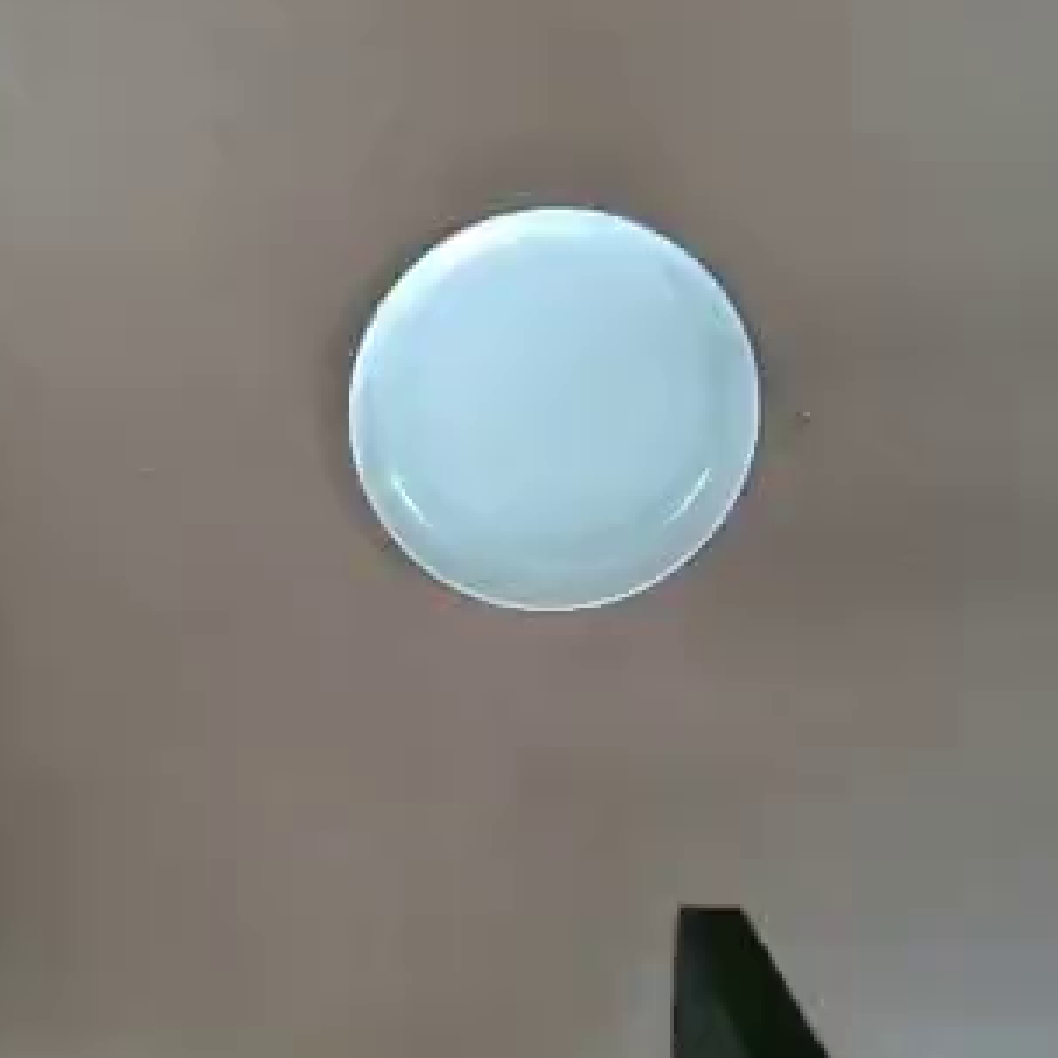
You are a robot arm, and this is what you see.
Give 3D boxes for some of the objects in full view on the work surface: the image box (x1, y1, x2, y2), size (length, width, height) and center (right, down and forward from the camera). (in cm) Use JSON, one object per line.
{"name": "white round object", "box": [349, 210, 758, 611], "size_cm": [18.1, 17.9, 1.6], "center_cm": [1.0, -5.4, 63.1]}

